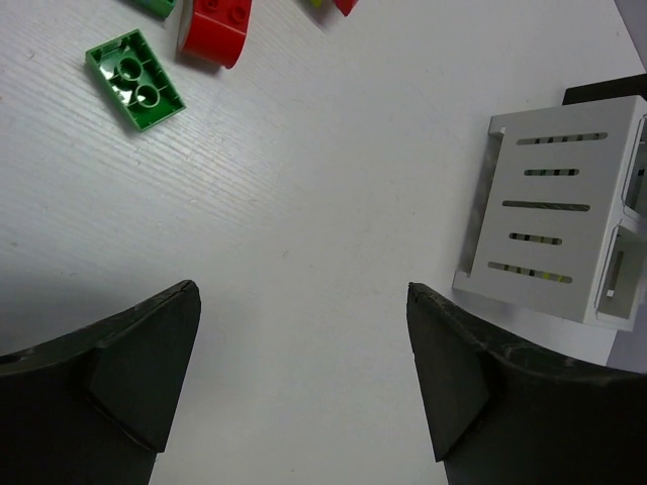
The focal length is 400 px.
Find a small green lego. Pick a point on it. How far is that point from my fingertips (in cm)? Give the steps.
Where the fingertips would meet: at (301, 291), depth ≈ 14.9 cm
Small green lego: at (124, 63), depth ≈ 22.1 cm
Ahead = object depth − fingertip depth = 22.1 − 14.9 = 7.2 cm
Right of the fingertips ≈ -10.2 cm
Down from the fingertips ≈ -12.0 cm
Total distance = √(ahead² + right² + down²) = √(7.2² + (-10.2)² + (-12.0)²) = 17.3 cm
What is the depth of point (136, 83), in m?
0.225
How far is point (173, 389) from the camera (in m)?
0.123
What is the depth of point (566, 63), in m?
0.481
